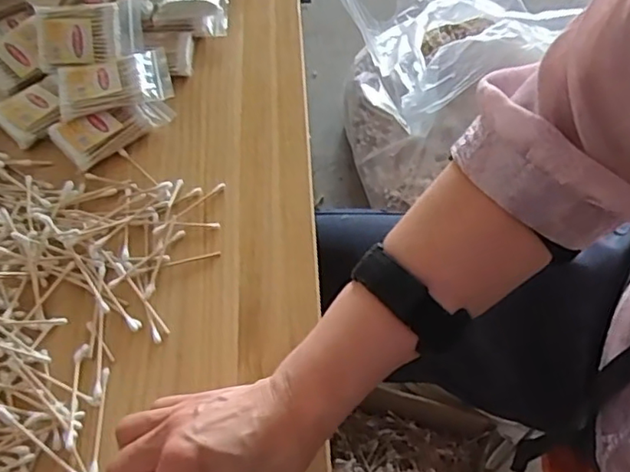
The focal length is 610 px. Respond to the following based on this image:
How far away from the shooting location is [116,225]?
479 mm

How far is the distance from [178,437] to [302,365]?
76 millimetres

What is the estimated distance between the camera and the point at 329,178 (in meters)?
1.14

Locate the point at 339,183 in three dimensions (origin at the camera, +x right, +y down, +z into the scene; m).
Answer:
(0.045, -0.097, 1.134)

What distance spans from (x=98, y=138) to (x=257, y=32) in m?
0.20

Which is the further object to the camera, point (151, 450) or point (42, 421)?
point (42, 421)

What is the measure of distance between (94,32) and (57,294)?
248mm

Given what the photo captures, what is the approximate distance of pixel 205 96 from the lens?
0.57m

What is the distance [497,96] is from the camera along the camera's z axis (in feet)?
1.04

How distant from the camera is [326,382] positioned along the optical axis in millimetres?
331

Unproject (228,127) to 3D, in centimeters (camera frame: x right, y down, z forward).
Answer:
(-7.7, -9.7, 54.8)

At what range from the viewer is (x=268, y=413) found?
13.17 inches

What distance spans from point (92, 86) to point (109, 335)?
223mm

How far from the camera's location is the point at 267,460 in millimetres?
326

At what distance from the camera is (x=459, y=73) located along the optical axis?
0.75 metres

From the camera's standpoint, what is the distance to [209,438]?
0.33 m

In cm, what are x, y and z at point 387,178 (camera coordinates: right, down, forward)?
(11.4, -9.1, 96.0)

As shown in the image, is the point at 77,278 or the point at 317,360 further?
the point at 77,278

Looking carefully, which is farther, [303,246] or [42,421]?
[303,246]

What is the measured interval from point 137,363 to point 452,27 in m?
0.89

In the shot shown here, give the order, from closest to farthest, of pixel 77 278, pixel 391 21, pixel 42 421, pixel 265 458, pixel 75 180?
pixel 265 458
pixel 42 421
pixel 77 278
pixel 75 180
pixel 391 21

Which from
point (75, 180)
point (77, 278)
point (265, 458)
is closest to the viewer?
point (265, 458)

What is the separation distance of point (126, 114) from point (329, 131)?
700 millimetres
